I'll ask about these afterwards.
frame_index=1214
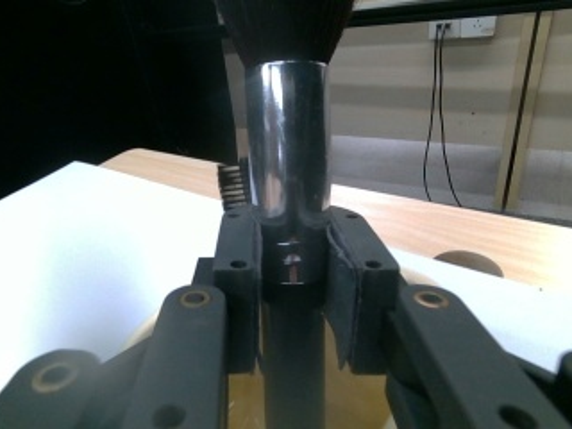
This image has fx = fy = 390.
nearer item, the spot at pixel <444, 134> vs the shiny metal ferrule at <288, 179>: shiny metal ferrule at <288, 179>
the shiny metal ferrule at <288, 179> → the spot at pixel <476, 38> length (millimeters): 1296
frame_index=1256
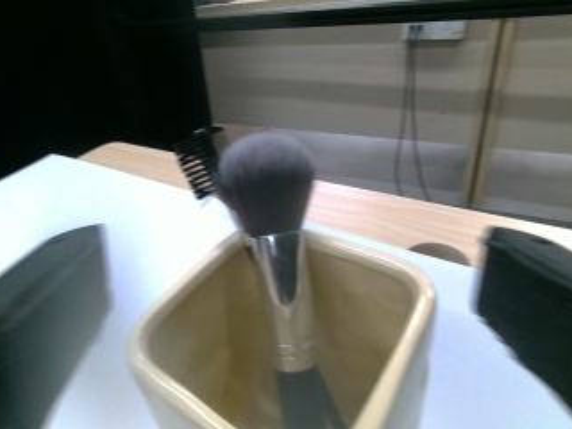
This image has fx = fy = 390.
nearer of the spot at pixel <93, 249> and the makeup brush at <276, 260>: spot at pixel <93, 249>
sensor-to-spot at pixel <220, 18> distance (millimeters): 1077
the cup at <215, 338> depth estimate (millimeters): 160
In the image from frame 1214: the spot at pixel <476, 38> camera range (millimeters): 1152
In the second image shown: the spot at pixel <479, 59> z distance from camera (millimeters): 1184
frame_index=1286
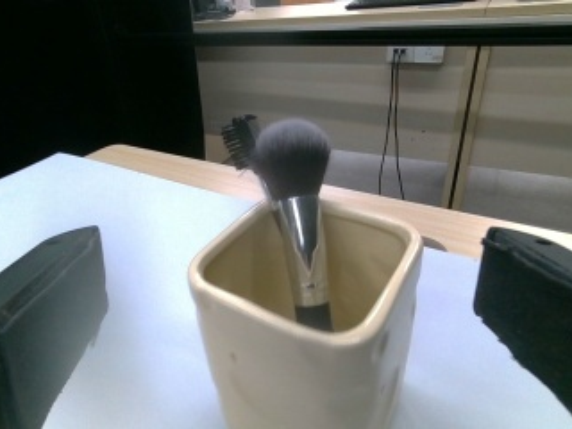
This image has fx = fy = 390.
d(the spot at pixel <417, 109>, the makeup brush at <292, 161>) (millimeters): 1304
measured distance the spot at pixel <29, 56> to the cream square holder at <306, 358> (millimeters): 1443
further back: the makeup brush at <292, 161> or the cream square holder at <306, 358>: makeup brush
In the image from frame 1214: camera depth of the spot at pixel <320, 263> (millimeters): 93
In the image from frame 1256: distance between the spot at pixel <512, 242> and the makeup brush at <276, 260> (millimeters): 76
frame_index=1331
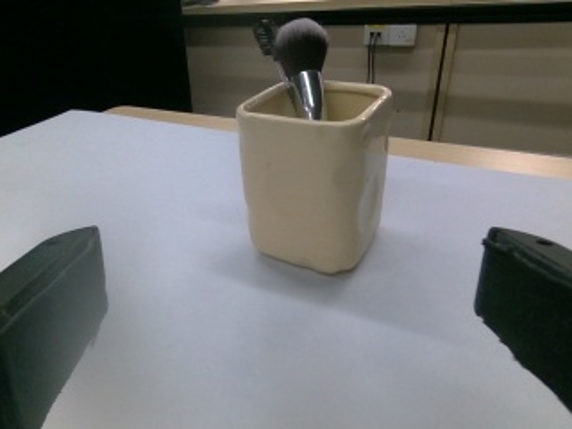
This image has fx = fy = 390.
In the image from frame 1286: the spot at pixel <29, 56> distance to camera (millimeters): 1173
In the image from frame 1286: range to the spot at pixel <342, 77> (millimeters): 1407
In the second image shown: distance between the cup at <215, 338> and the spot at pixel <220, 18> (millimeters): 1109
